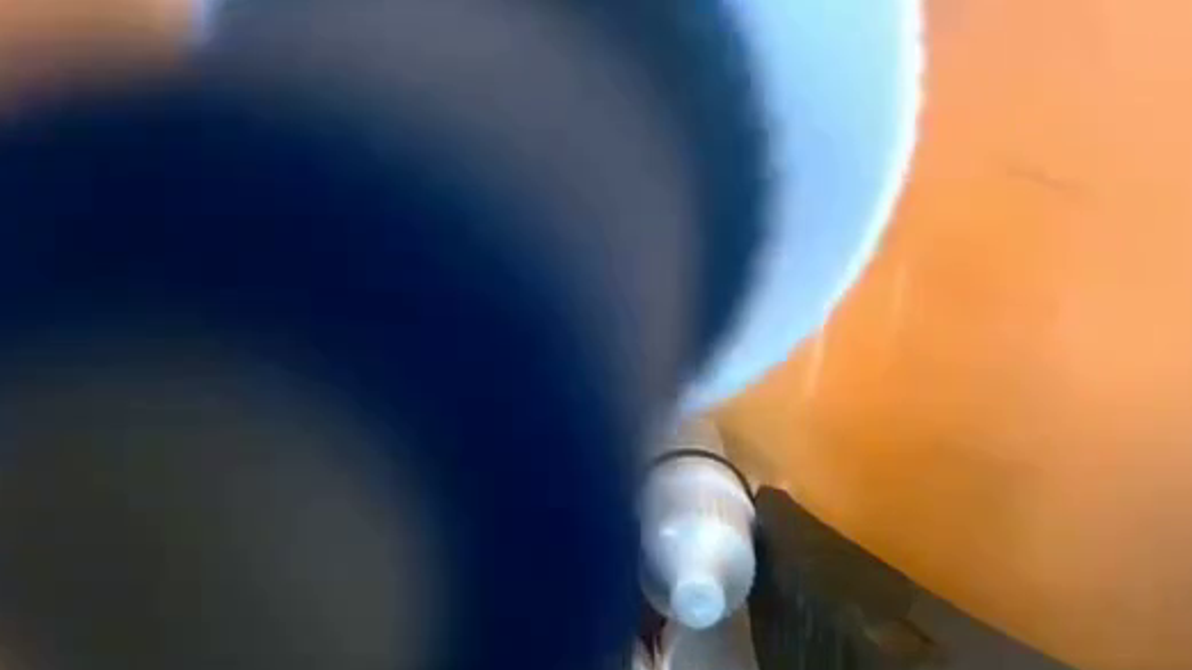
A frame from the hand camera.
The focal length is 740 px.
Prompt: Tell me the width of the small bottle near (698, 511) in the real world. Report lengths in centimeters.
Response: 1.4 cm

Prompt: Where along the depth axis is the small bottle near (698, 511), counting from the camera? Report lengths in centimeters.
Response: 9.3 cm

